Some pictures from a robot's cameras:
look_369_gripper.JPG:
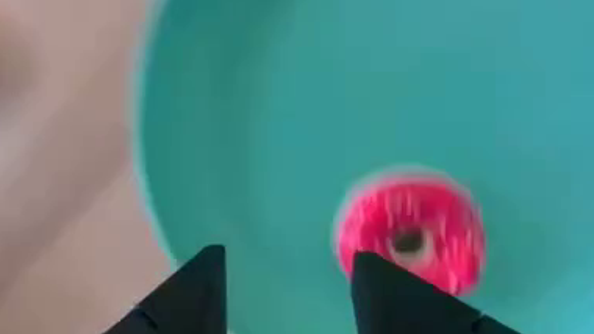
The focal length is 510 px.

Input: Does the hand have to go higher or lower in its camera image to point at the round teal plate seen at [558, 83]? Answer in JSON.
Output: {"estimate": "up"}
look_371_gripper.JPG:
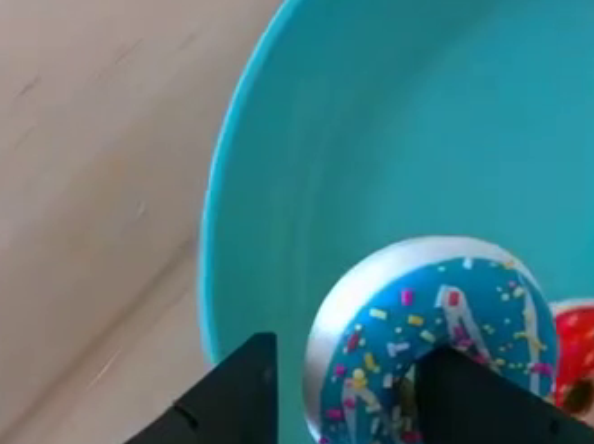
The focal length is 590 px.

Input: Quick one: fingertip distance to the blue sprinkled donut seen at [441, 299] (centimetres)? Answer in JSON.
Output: {"estimate_cm": 2.1}
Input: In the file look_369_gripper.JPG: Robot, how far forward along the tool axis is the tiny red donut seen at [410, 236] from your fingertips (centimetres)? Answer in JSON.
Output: {"estimate_cm": 6.9}
